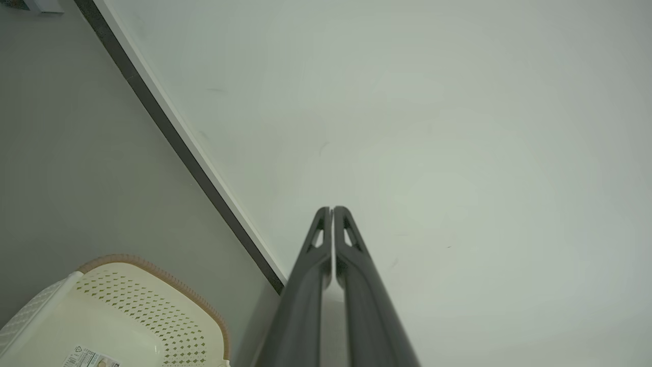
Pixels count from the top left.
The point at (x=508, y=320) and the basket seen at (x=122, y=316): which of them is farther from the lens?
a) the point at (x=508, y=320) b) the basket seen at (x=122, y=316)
a)
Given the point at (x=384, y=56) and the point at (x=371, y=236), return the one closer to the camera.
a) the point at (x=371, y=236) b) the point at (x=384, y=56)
b)
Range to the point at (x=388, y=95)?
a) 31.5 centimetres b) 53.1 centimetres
b)
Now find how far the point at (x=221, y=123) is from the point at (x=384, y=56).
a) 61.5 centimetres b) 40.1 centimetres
b)
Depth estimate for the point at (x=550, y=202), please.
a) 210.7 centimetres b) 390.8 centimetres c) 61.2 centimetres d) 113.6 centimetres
c)
